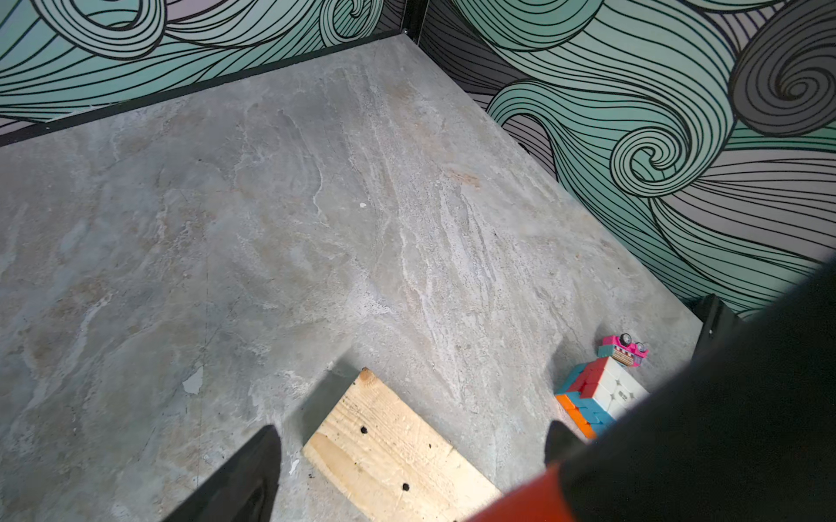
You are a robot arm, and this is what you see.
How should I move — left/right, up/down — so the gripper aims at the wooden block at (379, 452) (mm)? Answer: left by 27 millimeters, down by 148 millimeters
